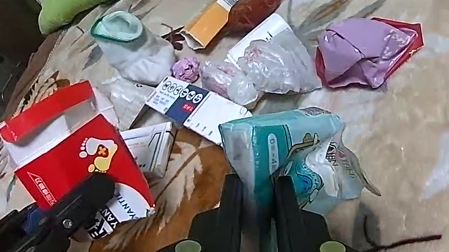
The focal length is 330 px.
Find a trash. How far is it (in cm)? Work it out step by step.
Pixel: (359, 51)
Edge pixels: (368, 85), (370, 18)
Apparent span = √((370 - 368)² + (85 - 18)²) = 67 px
Physical span ≈ 4.7 cm
Distance = focal length × physical span / apparent span = 330 × 4.7 / 67 = 23.1 cm
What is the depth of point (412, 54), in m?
0.219
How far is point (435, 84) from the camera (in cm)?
20.1
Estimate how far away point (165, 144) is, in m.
0.276
